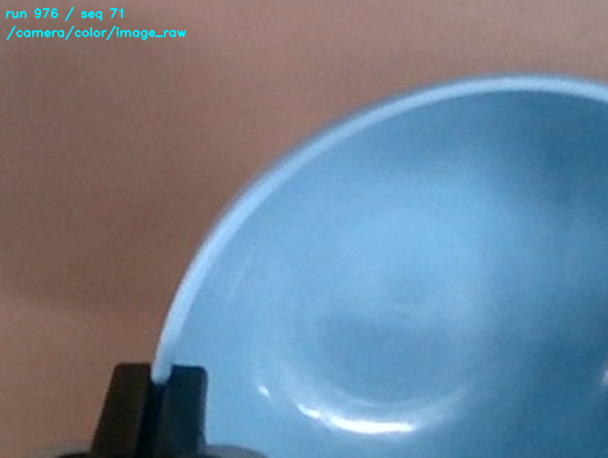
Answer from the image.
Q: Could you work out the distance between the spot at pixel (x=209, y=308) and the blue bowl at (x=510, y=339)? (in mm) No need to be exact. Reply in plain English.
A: Straight line: 83 millimetres.
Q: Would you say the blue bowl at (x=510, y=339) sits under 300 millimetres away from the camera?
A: Yes
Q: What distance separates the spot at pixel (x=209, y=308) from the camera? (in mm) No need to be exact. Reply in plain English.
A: I'd say 190 millimetres.
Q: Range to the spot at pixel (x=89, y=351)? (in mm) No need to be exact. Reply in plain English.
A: Maybe 395 millimetres.
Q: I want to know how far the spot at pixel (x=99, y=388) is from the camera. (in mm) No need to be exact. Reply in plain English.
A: Estimated at 403 millimetres.
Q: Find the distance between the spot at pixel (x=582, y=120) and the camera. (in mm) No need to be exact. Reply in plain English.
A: The camera is 182 millimetres from the spot at pixel (x=582, y=120).
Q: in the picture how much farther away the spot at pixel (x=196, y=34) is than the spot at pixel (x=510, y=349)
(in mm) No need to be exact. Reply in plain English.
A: Looks like 124 millimetres.
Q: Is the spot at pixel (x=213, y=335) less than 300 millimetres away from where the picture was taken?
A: Yes
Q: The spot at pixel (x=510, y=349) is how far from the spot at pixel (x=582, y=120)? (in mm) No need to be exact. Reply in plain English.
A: Around 70 millimetres, point to point.
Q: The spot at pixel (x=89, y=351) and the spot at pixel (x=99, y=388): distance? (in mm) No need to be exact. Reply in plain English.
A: Just about 21 millimetres.
